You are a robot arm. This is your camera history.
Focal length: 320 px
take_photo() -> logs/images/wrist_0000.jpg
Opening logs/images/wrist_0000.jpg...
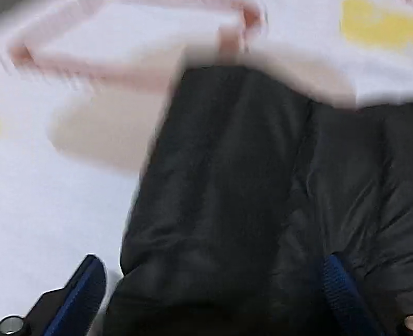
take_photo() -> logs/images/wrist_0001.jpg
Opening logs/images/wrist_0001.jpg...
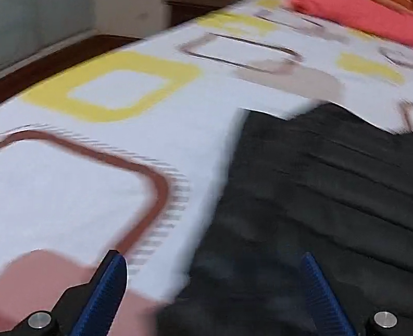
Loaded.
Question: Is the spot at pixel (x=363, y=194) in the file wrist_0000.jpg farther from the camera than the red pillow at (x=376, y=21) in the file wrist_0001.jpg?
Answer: no

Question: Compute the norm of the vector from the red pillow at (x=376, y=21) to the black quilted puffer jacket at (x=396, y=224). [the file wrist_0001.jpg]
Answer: 125.6 cm

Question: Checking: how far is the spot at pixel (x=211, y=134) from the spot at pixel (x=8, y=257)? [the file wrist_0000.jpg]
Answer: 11.6 cm

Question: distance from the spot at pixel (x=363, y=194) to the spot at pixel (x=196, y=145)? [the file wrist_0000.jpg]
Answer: 8.1 cm

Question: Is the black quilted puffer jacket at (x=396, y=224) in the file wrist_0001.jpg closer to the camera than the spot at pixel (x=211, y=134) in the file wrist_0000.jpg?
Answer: no

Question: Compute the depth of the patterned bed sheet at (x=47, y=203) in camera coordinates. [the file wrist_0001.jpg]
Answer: 25.8 cm

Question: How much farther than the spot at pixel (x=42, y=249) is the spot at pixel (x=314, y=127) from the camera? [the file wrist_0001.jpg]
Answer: 7.3 cm

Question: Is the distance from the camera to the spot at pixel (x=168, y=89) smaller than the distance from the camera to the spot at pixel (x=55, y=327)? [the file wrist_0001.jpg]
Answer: no

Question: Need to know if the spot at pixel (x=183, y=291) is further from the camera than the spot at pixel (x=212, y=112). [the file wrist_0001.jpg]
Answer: no

